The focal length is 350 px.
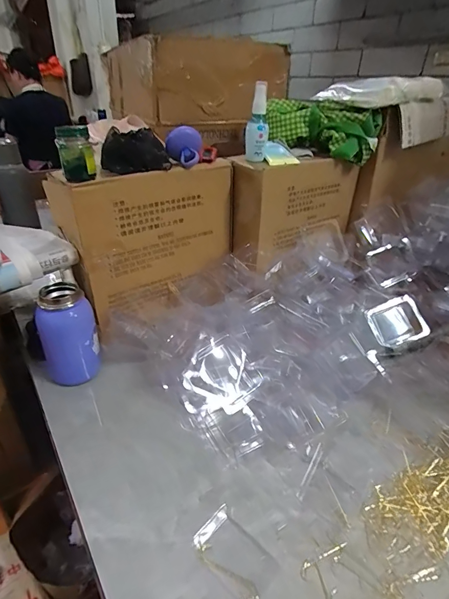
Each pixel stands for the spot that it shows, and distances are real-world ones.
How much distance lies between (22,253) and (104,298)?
0.448ft

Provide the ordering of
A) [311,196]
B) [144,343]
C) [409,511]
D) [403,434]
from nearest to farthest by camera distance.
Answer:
[409,511] < [403,434] < [144,343] < [311,196]

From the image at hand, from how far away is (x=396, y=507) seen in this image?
0.380 meters

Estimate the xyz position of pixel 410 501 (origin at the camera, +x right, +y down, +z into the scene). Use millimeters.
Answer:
(202, 219, 385)

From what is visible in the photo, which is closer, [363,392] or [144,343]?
[363,392]

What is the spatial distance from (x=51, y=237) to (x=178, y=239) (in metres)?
0.212

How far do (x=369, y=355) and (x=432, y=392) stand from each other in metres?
0.100

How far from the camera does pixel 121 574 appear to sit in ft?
1.057

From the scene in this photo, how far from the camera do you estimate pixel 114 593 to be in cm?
31.1

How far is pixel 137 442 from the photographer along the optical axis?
0.446 meters

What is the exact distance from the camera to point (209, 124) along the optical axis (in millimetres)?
785

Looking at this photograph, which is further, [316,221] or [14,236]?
[316,221]

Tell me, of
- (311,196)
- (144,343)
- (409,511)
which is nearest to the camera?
(409,511)

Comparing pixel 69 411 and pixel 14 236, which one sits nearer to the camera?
pixel 69 411

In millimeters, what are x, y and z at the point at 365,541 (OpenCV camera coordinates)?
(141, 241, 353)

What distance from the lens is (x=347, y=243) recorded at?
2.294 ft

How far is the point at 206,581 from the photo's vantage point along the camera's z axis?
321 millimetres

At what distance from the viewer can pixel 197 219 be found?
24.59 inches

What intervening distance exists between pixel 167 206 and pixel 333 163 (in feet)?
1.128

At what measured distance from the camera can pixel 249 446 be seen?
443 millimetres

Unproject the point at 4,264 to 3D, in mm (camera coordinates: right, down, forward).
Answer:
(-300, -48, 485)

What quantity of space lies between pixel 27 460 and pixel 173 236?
0.524 metres

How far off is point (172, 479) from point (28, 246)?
1.354 feet
